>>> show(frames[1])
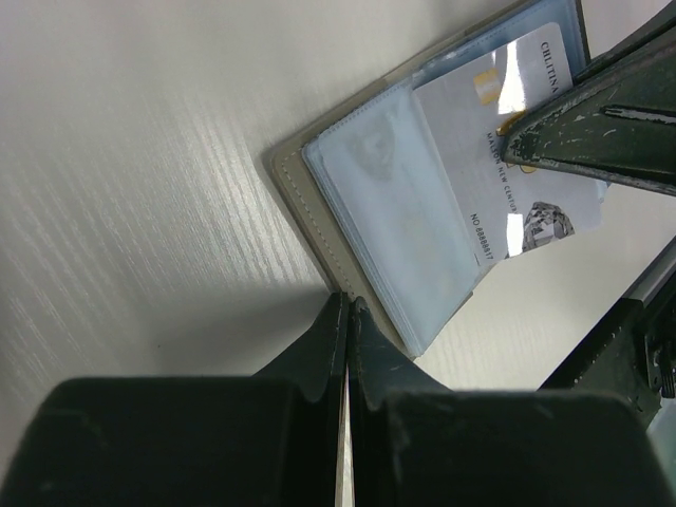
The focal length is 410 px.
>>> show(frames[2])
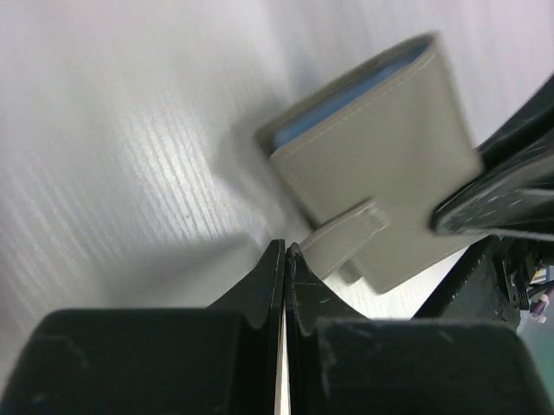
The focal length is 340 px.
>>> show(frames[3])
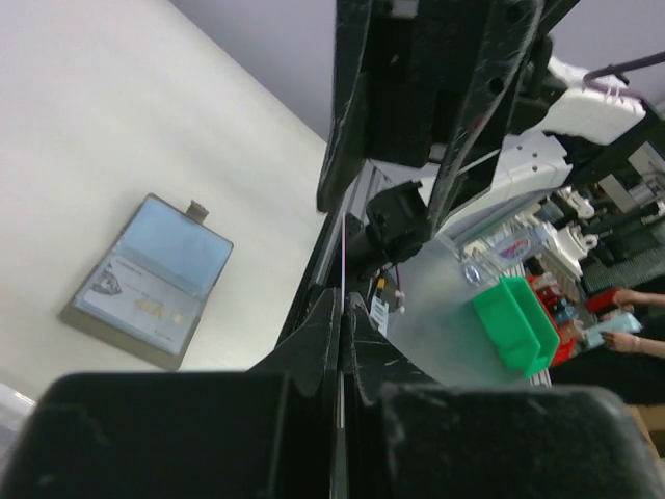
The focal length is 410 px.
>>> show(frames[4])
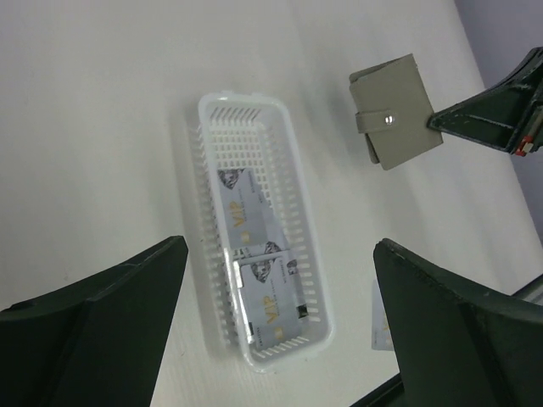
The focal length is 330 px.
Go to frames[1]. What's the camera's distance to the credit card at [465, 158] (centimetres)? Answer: Depth: 16.0 centimetres.
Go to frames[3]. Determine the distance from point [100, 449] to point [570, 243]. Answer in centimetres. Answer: Just about 156.2 centimetres.
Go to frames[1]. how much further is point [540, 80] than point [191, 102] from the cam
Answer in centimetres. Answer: The gap is 3.5 centimetres.
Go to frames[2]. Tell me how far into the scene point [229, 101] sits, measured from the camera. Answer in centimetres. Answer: I'd say 14.8 centimetres.
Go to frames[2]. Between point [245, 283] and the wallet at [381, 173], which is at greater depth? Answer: That would be the wallet at [381, 173].
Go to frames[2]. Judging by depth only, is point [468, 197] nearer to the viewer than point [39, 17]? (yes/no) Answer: No.
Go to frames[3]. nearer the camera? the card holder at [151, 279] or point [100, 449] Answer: Point [100, 449] is closer to the camera.
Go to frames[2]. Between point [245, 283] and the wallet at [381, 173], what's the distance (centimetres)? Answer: Estimated: 7.6 centimetres.
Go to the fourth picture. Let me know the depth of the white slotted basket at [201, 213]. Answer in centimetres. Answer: Looks like 33.9 centimetres.
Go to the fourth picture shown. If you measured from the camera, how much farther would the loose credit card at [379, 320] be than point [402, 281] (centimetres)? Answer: 30.5 centimetres farther.
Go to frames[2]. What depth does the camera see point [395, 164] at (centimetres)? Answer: About 13.8 centimetres from the camera.
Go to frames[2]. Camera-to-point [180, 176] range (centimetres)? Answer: Approximately 13.5 centimetres.
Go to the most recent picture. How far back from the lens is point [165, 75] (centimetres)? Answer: I'd say 35.6 centimetres.
